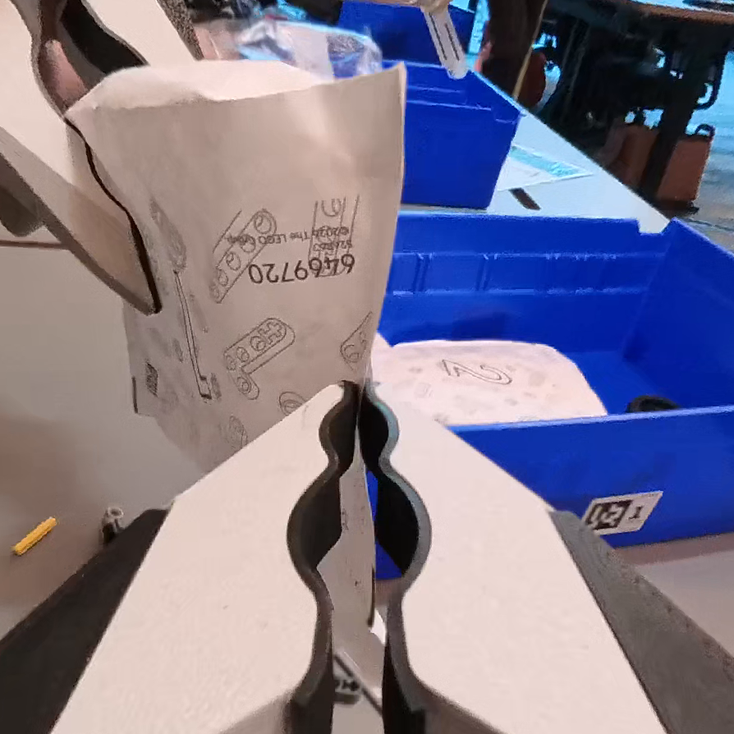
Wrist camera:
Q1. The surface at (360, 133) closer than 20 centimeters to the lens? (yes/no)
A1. yes

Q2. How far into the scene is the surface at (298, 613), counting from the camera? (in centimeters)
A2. 7.6 centimeters

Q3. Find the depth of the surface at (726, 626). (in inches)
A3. 12.2 inches

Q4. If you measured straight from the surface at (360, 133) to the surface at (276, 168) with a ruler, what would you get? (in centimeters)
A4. 1.8 centimeters

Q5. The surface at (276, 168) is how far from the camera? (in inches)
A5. 5.3 inches

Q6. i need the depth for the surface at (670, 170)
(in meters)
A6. 3.275 meters

